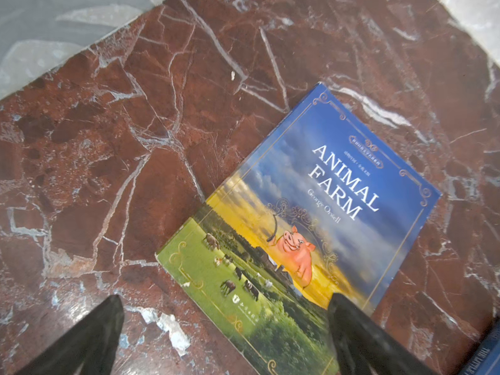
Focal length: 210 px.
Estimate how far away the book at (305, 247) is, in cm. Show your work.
Actual size ≈ 21.3 cm
Edge pixels: (225, 335), (394, 153)
Apparent size = √((394 − 225)² + (335 − 153)²) = 248 px
Distance = focal length × actual size ÷ apparent size = 210 × 21.3 ÷ 248 = 18.0 cm
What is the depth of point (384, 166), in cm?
19.8
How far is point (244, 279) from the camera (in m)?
0.16
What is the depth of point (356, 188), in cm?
19.1
